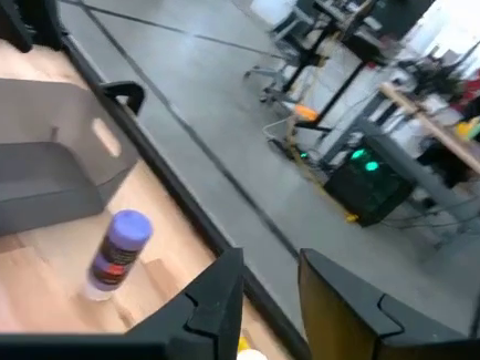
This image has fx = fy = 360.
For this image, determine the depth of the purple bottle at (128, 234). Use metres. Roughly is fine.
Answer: 0.28 m
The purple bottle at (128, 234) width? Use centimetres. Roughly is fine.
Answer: 3 cm
